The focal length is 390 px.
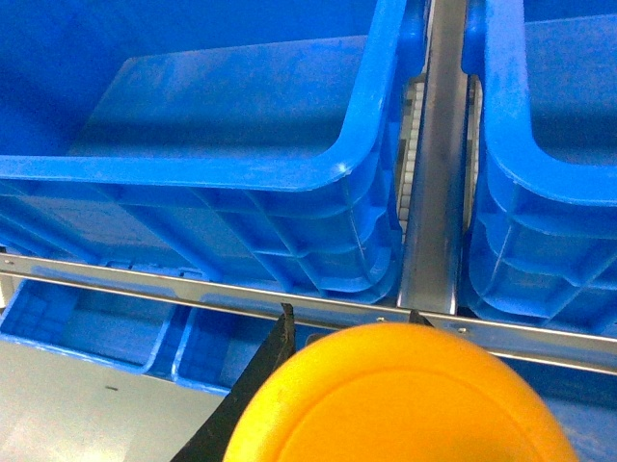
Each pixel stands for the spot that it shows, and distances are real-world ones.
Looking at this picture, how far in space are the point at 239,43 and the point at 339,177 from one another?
0.402 metres

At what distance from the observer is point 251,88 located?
1.426 feet

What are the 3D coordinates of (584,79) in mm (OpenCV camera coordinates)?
(230, -139, 328)

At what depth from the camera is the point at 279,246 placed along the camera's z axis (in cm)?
22.0

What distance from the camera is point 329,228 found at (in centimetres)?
19.4

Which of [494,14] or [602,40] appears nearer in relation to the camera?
[494,14]

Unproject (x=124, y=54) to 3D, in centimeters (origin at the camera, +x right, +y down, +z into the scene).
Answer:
(-25.8, -25.3, 51.8)

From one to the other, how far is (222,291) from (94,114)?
0.342 metres

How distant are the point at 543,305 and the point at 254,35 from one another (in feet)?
1.365

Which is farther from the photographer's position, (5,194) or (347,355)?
(5,194)

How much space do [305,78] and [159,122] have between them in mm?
180

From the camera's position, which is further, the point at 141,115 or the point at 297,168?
the point at 141,115

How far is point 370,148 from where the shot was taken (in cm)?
14.8

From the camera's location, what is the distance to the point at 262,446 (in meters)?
0.062

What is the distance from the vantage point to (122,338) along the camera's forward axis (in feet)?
2.999

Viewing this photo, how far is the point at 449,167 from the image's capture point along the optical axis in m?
0.300

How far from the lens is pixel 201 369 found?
0.762 m

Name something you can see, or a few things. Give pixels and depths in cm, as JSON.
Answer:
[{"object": "metal divider", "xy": [434, 192], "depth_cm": 29.3}]
